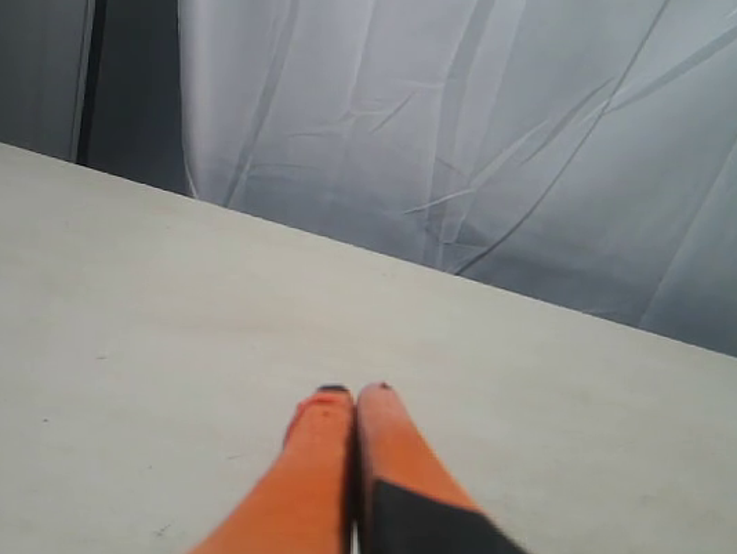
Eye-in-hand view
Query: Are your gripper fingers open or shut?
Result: Shut, or very nearly so.
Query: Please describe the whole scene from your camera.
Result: A pale, mostly bare surface with a few small dark marks fills the lower part of the view, and its far edge slopes down to the right. Behind it hangs a creased, greyish sheet of thin material, with a dark vertical strip near the left side. My orange and black gripper fingers reach in from the bottom.
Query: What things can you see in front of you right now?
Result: I can see a pale flat surface, a grey-white sheet hanging behind it, and the orange and black fingers of my gripper.
Query: Compared with the spot at 250,420, is the spot at 734,368 closer to the camera?
Result: No.
